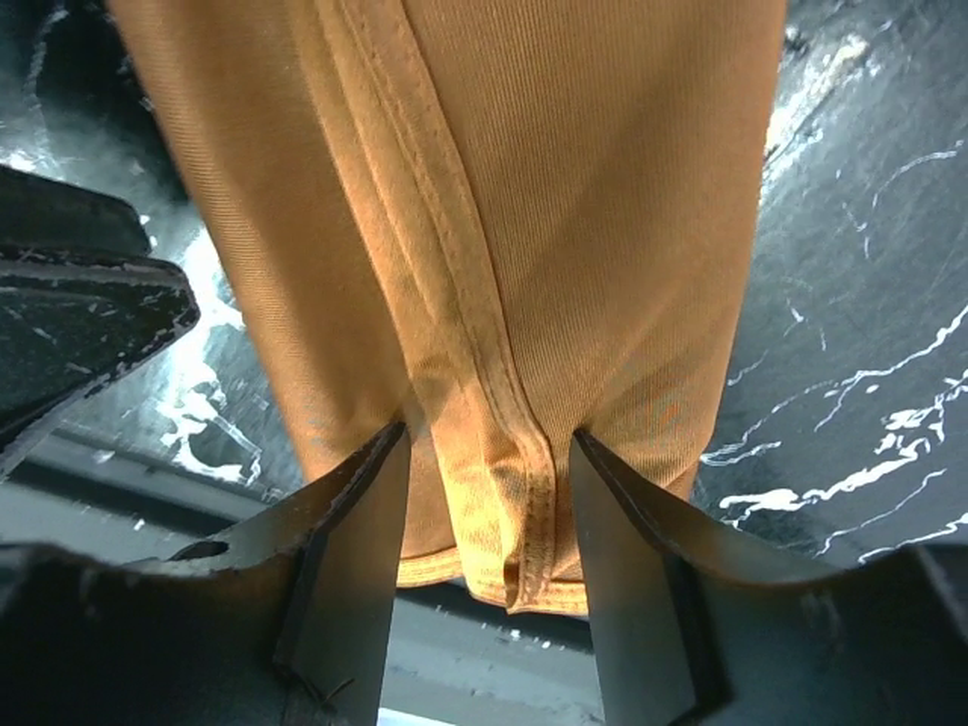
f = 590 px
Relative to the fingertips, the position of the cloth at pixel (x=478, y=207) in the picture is higher.
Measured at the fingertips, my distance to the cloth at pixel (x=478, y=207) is 6.7 centimeters.
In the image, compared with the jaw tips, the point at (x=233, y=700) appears lower.
